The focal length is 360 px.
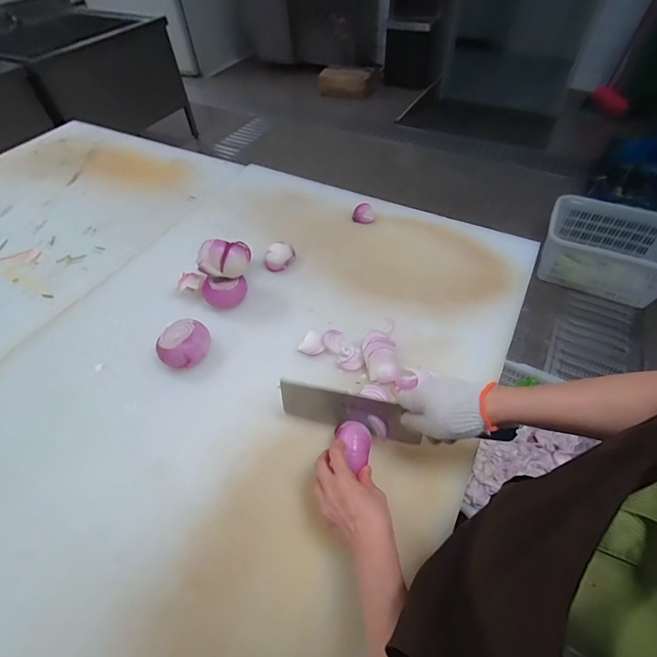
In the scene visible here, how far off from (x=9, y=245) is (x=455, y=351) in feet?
3.36

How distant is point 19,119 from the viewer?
5.947 ft

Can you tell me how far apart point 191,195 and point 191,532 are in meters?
0.78

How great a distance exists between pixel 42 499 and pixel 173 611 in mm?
246

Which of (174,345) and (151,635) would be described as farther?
(174,345)

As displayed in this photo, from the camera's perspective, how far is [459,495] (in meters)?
0.47

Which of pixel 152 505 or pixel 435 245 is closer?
pixel 152 505

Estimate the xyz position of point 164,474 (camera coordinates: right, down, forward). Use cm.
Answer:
(-24.6, 21.9, 54.2)

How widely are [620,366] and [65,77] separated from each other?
285.4cm

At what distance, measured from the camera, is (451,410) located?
41.9cm

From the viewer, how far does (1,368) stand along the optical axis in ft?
1.97

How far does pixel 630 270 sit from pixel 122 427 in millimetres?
1922

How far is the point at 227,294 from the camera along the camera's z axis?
680mm

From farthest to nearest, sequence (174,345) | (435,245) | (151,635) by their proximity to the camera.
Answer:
1. (435,245)
2. (174,345)
3. (151,635)

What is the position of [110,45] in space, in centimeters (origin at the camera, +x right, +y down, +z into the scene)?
(-109.3, -141.7, 181.4)

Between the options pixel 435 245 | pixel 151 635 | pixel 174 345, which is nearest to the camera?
pixel 151 635

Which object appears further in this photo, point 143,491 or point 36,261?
point 36,261

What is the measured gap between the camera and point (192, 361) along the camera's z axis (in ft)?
2.00

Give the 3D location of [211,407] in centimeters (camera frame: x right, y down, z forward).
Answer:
(-19.5, 13.0, 60.0)

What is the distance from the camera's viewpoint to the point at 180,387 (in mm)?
621

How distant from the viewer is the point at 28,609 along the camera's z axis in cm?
42.6

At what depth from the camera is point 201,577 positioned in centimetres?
45.6

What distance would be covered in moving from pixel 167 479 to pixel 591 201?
2059 millimetres
